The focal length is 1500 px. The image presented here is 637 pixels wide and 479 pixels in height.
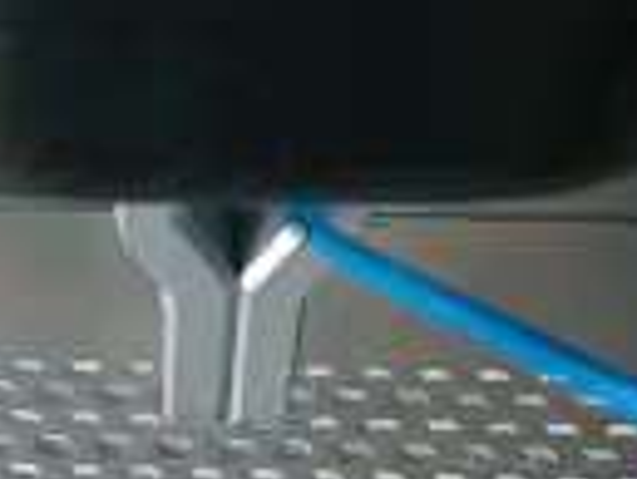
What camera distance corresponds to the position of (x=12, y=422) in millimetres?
495

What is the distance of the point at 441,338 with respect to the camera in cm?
53.3

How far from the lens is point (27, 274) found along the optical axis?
53.0 centimetres

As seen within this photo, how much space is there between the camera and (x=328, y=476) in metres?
0.499

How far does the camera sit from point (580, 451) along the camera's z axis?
51.2cm

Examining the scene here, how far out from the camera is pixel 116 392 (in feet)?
1.669

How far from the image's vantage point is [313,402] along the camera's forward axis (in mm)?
514

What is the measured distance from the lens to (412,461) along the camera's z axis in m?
0.509

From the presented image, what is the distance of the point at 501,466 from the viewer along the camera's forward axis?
50.5 centimetres
